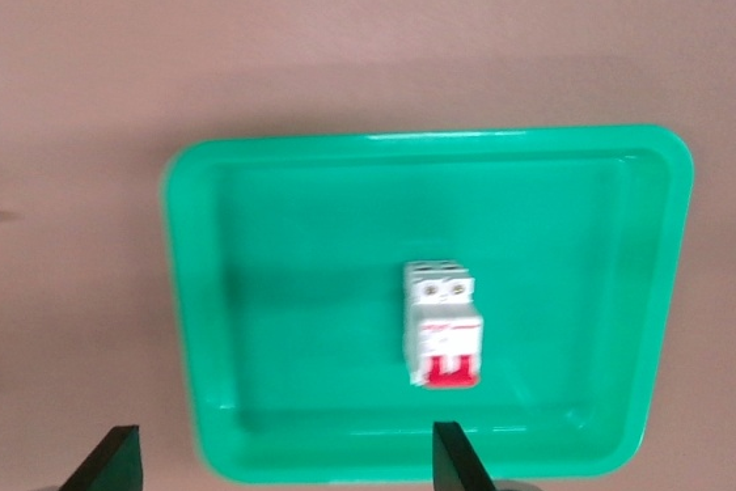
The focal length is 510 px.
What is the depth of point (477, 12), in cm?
31.0
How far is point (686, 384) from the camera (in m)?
0.39
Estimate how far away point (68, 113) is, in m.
0.33
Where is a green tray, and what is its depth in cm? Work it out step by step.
Position in the image: (295, 232)
Edges: (181, 315), (668, 298)
Size in the image = √((668 - 181)² + (315 - 298)²) = 487 px
Physical size ≈ 33.1 cm
Depth = focal length × physical size / size in the image = 510 × 33.1 / 487 = 34.7 cm
